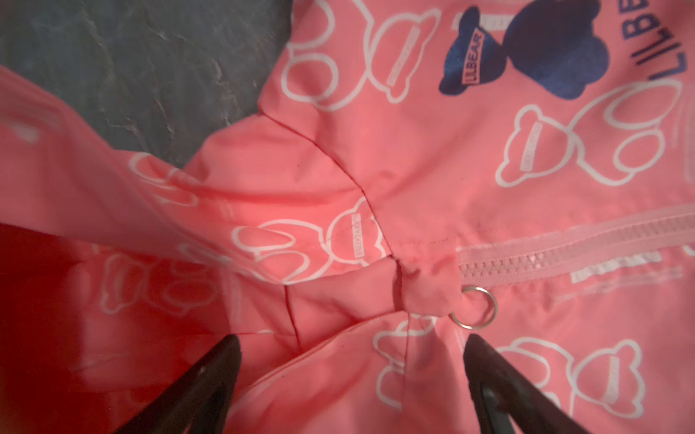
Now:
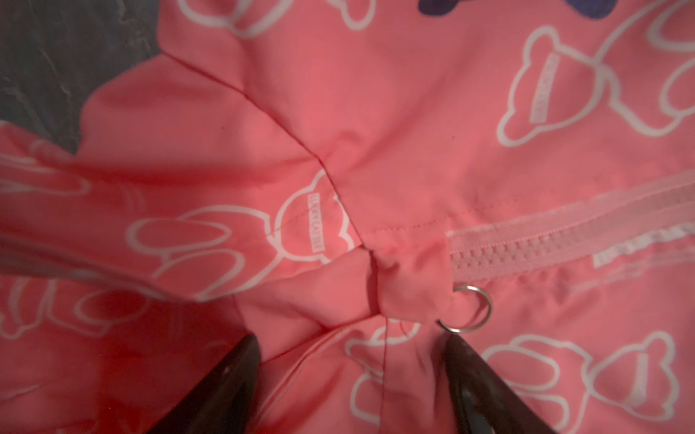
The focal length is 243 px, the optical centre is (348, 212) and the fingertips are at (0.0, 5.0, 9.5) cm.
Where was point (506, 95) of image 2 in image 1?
[502, 150]
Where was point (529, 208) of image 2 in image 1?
[519, 233]
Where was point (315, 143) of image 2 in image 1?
[361, 178]
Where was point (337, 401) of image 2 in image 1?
[364, 386]
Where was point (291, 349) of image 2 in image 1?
[328, 336]
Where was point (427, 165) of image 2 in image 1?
[442, 198]
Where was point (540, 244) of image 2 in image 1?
[528, 261]
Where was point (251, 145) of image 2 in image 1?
[316, 178]
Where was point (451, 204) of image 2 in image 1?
[460, 227]
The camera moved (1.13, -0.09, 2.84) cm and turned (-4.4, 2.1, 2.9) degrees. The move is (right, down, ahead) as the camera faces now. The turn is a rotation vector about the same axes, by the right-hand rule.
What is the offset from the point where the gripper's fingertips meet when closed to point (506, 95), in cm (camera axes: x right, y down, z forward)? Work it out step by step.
Match in image 1: (502, 150)
Lens distortion: small
With the camera's turn undone = (502, 150) rotated by (4.4, -2.1, -2.9) degrees = (489, 124)
Disparity in y = 124 − 95 = 29 px
Pixels from centre = 124 − 212 = -88 px
Depth = (focal length × move down − pixels from centre × move ahead) ÷ disparity = (243 × (-0.09) − (-88) × 2.84) ÷ 29 = (-21.87 − (-249.92)) ÷ 29 = 228.05 ÷ 29 = 7.9 cm
Right of the camera ≈ 5.1 cm
Down from the camera ≈ -3.5 cm
From the fingertips = (right, down, depth) − fingertips = (5.1, -3.5, 7.9) − (0.0, 5.0, 9.5) = (5.1, -8.5, -1.6) cm
Between the fingers? no
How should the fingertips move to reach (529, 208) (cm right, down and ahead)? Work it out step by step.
Match in image 1: (519, 233)
Lens distortion: small
With the camera's turn undone = (519, 233) rotated by (4.4, -2.1, -2.9) degrees = (506, 206)
Disparity in x = 506 − 529 = -23 px
Pixels from centre = 506 − 348 = 158 px
Depth = (focal length × move right − pixels from centre × move ahead) ÷ disparity = (243 × 1.13 − 158 × 2.84) ÷ (-23) = (274.59 − 448.72) ÷ (-23) = -174.13 ÷ (-23) = 7.6 cm
Right of the camera = (x − centre x) × depth ÷ focal length = (529 − 348) × 7.6 ÷ 243 = 5.7 cm
Down from the camera = (y − centre y) × depth ÷ focal length = (208 − 212) × 7.6 ÷ 243 = -0.1 cm
From the fingertips = (right, down, depth) − fingertips = (5.7, -0.1, 7.6) − (0.0, 5.0, 9.5) = (5.7, -5.1, -1.9) cm
Between the fingers? no
